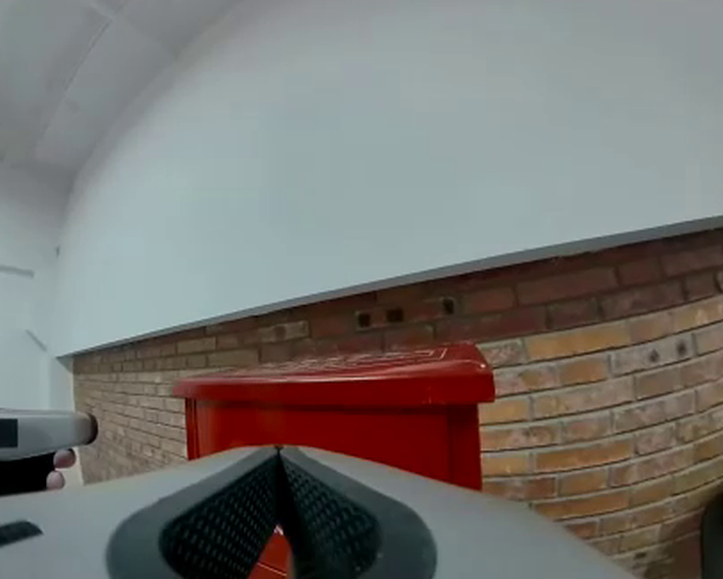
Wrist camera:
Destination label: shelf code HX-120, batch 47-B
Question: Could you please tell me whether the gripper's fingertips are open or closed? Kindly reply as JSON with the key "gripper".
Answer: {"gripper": "closed"}

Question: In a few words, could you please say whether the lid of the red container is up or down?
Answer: It is down.

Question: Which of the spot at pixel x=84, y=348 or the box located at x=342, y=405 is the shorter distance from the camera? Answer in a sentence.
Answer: The closer one is the box located at x=342, y=405.

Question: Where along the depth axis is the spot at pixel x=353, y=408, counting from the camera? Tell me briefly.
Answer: Close to 20.7 cm.

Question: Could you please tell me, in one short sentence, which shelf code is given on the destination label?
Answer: The shelf code is HX-120.

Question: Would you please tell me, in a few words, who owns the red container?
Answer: Can't tell from the photo.

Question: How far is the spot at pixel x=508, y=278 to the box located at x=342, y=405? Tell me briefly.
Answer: About 50.9 cm apart.

